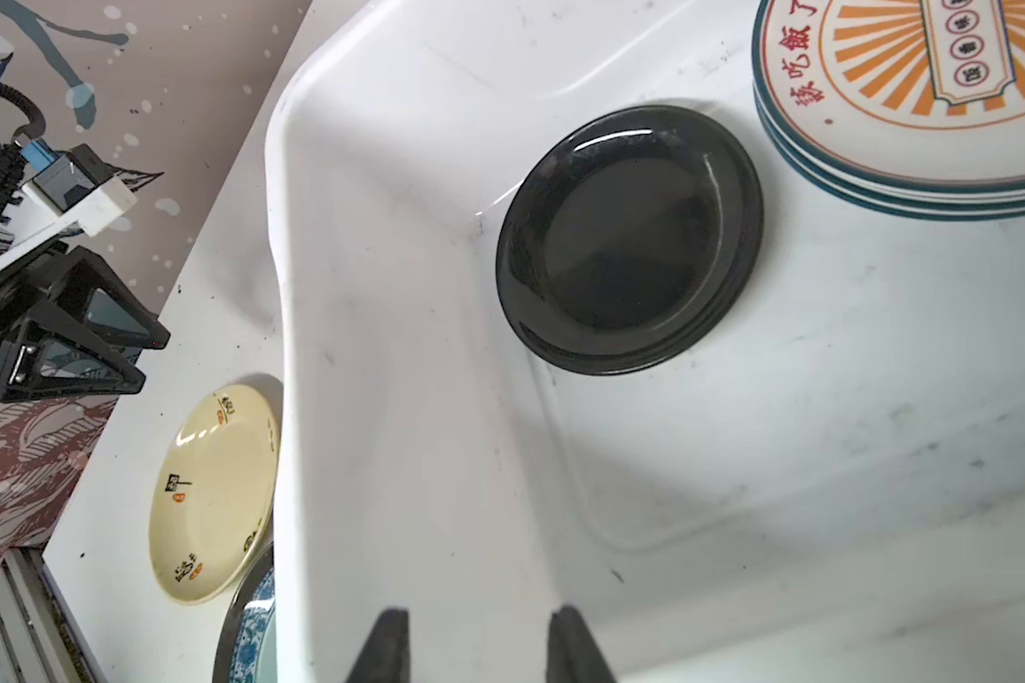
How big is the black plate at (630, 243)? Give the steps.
Physical span ≈ 14.7 cm
Opposite edges: (526, 344), (733, 137)
Apparent span = √((733 - 526)² + (344 - 137)²) = 293 px
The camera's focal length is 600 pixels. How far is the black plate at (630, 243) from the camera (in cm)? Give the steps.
Depth = focal length · physical span / apparent span = 600 · 14.7 / 293 = 30.1 cm
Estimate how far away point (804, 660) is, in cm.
11.8
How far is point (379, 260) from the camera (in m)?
0.331
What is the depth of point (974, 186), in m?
0.227
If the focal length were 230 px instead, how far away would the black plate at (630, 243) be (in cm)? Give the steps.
Depth = focal length · physical span / apparent span = 230 · 14.7 / 293 = 11.5 cm
